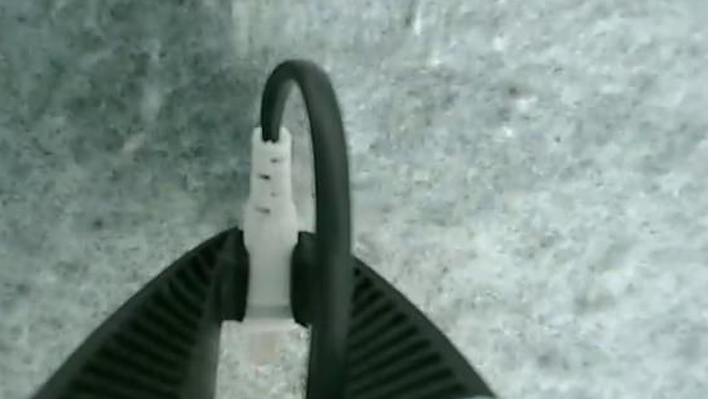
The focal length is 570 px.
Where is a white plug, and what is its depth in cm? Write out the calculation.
Location: (270, 202)
Opposite edges: (246, 244), (296, 244)
Apparent size = 296 − 246 = 50 px
Physical size ≈ 1.0 cm
Depth = focal length × physical size / apparent size = 570 × 1.0 / 50 = 11.4 cm
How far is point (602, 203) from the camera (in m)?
0.15
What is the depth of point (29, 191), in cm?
15.3
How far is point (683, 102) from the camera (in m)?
0.15
